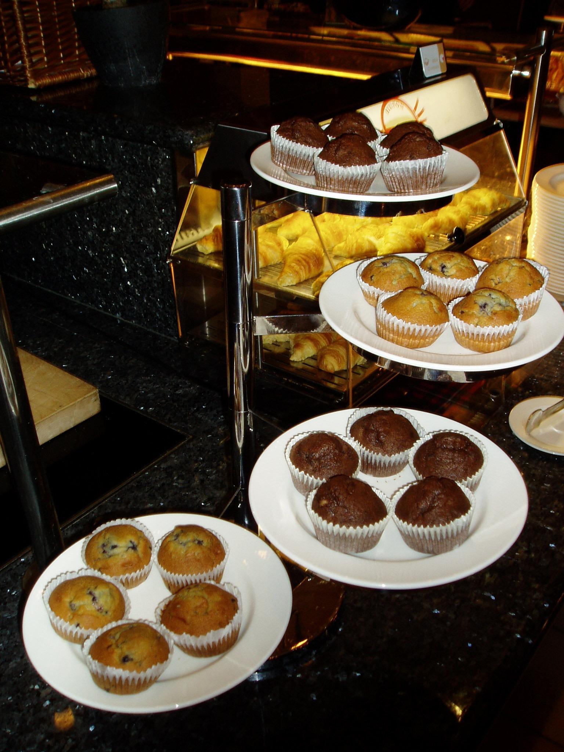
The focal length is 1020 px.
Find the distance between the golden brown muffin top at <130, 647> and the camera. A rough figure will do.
87 cm
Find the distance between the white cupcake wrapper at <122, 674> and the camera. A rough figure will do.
86 cm
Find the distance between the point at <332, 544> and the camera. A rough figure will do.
95 cm
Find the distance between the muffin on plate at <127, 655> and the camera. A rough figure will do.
87 cm
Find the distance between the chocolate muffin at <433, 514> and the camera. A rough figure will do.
94 cm
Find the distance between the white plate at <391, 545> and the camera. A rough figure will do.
97 cm
